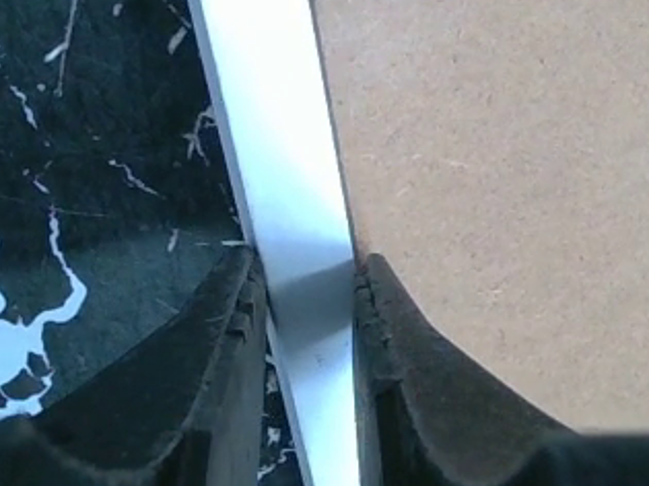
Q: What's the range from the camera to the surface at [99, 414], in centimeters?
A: Around 8.0 centimeters.
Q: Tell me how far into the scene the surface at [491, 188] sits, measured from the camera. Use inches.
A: I'd say 7.1 inches.
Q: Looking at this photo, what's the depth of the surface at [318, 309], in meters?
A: Maybe 0.163 meters.
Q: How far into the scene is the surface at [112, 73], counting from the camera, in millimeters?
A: The camera is 159 millimeters from the surface at [112, 73].
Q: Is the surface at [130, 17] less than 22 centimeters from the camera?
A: Yep
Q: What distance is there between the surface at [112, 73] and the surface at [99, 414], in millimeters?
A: Close to 93 millimeters.
